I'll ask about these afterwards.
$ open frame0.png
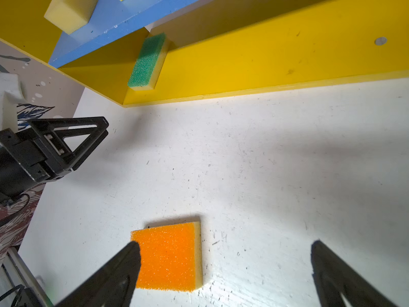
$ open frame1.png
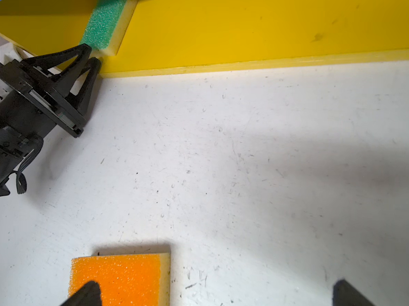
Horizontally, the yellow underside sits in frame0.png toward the right.
